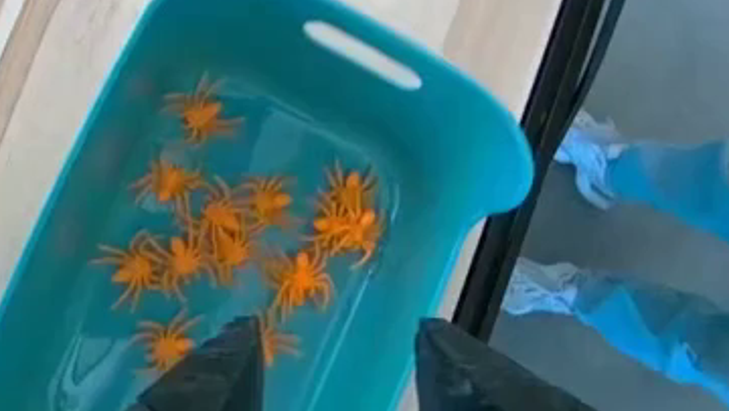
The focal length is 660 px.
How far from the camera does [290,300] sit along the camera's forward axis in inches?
11.12

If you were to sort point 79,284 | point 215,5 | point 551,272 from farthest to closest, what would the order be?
point 551,272
point 79,284
point 215,5

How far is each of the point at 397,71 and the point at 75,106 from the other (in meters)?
0.14

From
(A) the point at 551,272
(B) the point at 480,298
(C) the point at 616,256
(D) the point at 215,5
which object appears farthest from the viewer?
(C) the point at 616,256

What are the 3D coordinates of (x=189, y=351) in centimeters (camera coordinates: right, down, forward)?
(-7.4, 6.2, 26.8)

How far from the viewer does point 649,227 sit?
1406 millimetres

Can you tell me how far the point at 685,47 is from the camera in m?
1.45

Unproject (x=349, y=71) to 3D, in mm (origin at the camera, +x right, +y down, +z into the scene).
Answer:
(-7, -50, 250)

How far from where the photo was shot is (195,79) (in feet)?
0.88

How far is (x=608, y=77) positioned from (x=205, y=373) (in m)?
1.42

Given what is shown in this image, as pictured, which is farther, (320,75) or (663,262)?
(663,262)

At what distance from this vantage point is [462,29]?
0.33 metres

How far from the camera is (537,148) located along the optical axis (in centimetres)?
34.1

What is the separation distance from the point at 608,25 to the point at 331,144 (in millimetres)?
160

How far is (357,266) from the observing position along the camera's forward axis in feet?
0.95

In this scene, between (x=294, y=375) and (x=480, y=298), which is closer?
(x=294, y=375)

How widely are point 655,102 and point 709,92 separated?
14.1 centimetres

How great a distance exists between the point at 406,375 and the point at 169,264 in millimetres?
106

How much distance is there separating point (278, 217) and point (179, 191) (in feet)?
0.14

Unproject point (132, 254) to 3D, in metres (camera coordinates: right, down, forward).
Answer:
(-0.096, 0.020, 0.261)

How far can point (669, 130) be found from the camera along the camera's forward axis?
1426 millimetres

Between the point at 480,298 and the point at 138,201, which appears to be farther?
the point at 480,298

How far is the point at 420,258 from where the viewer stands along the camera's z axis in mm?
280
